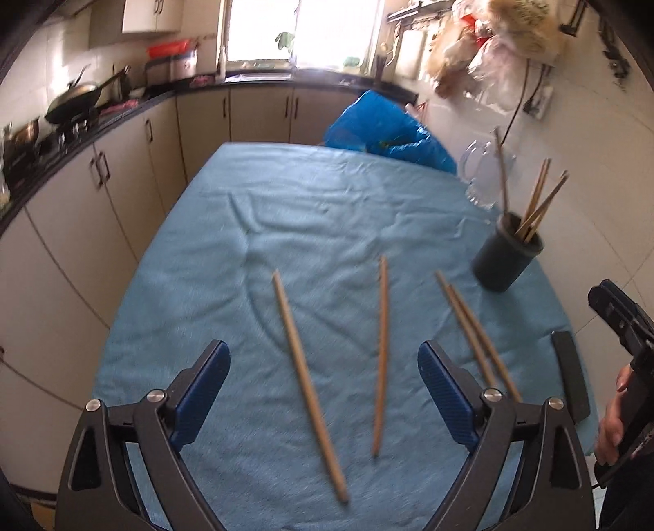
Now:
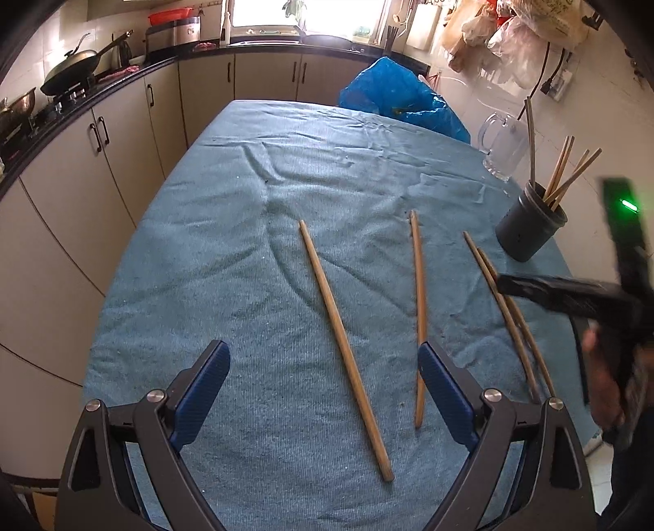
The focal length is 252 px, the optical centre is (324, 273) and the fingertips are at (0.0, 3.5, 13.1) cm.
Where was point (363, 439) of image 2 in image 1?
[322, 464]
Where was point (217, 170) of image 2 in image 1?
[204, 220]
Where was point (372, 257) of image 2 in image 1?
[339, 302]
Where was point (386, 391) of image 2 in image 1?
[344, 424]
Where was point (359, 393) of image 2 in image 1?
[318, 424]
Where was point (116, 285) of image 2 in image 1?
[117, 324]
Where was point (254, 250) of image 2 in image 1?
[233, 298]
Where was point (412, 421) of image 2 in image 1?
[370, 450]
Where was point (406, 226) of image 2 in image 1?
[376, 269]
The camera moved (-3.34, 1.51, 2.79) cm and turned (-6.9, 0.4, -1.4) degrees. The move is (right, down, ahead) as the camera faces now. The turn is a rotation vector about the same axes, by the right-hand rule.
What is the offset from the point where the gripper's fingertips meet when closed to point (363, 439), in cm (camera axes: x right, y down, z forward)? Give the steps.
Match in image 1: (322, 464)
Lens distortion: too large to triangulate
Depth ≈ 14.7 cm
Right of the camera ≈ 2.7 cm
Down from the camera ≈ 11.7 cm
From the fingertips = (right, down, depth) - fingertips = (2.7, 11.7, 14.7) - (0.0, 3.5, 13.1) = (2.7, 8.2, 1.6) cm
Between the fingers? no
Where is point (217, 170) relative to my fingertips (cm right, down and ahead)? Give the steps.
Match in image 1: (204, 220)
Lens distortion: large, but it mostly cancels out here
Without the rotation = (204, 220) rotated by (6.9, -0.4, 1.4) degrees = (199, 184)
Parallax in x = 199 - 217 = -18 px
Pixels from centre = 199 - 324 = -125 px
Depth = (focal length * move right - pixels from centre * move ahead) / parallax = (252 * (-3.34) - (-125) * 2.79) / (-18) = (-841.68 - (-348.75)) / (-18) = -492.93 / (-18) = 27.4 cm
Right of the camera ≈ -13.3 cm
Down from the camera ≈ -12.8 cm
From the fingertips = (right, down, depth) - fingertips = (-13.3, -12.8, 27.4) - (0.0, 3.5, 13.1) = (-13.3, -16.3, 14.3) cm
Between the fingers? no
